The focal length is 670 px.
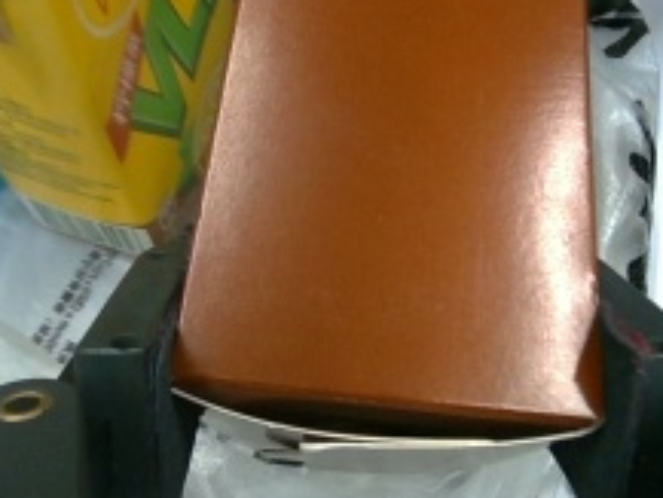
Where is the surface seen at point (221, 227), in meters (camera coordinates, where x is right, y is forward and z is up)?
(-0.015, 0.087, 0.003)

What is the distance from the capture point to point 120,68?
12.6 centimetres

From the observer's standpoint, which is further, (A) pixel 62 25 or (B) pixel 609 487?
(A) pixel 62 25

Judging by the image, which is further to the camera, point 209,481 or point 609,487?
point 209,481

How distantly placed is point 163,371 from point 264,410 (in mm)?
14

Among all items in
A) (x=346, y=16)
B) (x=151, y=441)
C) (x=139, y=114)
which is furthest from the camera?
(x=139, y=114)

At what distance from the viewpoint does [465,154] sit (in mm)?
92

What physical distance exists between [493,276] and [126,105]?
85 mm

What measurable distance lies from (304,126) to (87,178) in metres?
0.073

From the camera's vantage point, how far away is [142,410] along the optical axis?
0.072 m

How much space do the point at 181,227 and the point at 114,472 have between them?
0.385ft

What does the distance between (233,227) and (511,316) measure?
0.037 meters

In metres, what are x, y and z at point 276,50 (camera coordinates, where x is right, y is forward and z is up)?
(-0.008, 0.098, 0.029)

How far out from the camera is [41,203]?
17.0cm

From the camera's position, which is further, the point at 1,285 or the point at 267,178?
the point at 1,285

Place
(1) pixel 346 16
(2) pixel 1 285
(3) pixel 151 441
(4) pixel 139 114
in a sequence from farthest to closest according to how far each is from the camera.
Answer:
1. (2) pixel 1 285
2. (4) pixel 139 114
3. (1) pixel 346 16
4. (3) pixel 151 441

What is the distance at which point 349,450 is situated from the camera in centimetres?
8.2

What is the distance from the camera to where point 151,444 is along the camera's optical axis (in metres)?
0.073

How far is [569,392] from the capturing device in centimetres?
7.9

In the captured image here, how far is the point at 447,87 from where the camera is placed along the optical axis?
0.314ft

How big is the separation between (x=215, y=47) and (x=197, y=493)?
0.110m

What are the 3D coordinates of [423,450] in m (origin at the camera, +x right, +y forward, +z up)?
(0.011, 0.080, -0.024)

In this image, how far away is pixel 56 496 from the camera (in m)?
0.055
